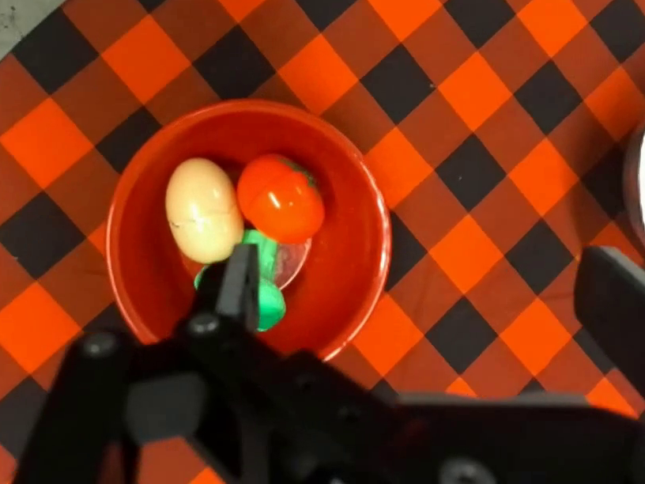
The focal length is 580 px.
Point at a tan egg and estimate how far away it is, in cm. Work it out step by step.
Location: (203, 212)
Edges: (167, 220), (235, 201)
Apparent size = √((235 - 167)² + (220 - 201)²) = 71 px
True size ≈ 4.2 cm
Distance = focal length · true size / apparent size = 580 · 4.2 / 71 = 34.3 cm
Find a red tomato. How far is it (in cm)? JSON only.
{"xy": [281, 198], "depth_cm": 33.5}
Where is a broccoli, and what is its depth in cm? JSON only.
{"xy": [272, 305], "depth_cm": 34.4}
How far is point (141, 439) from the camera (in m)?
0.11
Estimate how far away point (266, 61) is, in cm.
38.9
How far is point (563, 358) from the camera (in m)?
0.42
